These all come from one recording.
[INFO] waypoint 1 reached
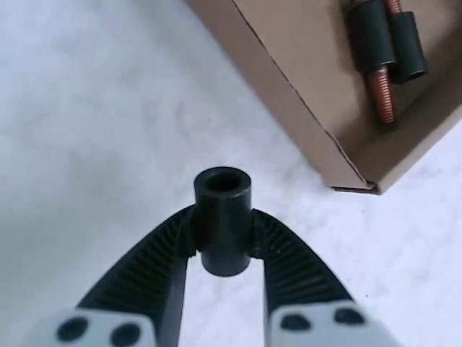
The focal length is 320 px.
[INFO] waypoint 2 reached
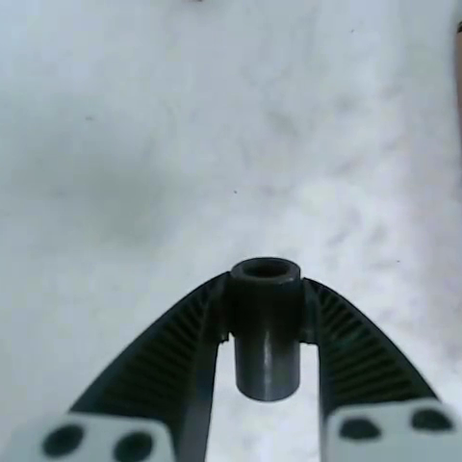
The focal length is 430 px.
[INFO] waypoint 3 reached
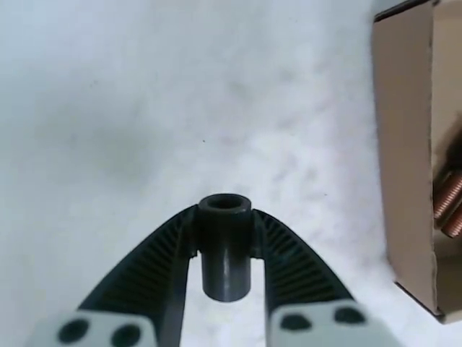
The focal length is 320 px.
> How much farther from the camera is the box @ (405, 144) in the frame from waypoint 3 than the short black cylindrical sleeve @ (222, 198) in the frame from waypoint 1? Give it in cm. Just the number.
5.2
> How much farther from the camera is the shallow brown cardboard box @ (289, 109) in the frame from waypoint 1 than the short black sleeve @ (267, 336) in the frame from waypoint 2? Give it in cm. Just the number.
4.6
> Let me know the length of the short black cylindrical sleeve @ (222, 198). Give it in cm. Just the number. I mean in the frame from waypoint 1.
4.3
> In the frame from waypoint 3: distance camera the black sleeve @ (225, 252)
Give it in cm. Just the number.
12.1
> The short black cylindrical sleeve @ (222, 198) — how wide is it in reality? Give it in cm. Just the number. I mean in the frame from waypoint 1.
2.2
